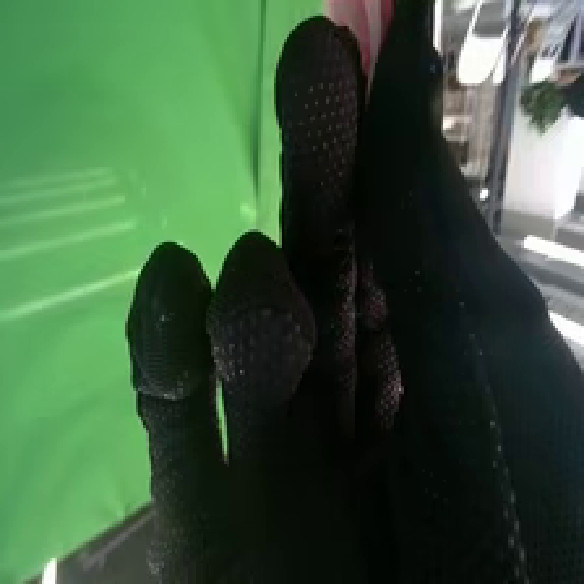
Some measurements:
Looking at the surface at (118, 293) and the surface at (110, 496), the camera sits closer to the surface at (118, 293).
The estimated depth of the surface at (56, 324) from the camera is 980 mm.
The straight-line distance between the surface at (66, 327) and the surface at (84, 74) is 477 mm.
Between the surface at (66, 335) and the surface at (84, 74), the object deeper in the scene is the surface at (66, 335).
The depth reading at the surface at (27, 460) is 1037 mm.
